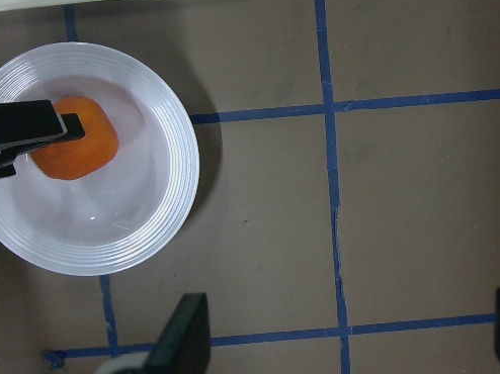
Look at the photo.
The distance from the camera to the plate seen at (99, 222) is 47.0 cm.
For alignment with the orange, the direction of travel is left.
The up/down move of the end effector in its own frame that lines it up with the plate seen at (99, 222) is 6.3 cm down.
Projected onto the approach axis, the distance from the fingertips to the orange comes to 24.4 cm.
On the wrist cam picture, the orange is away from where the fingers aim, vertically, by 1.0 cm up.
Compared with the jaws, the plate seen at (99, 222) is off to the left.
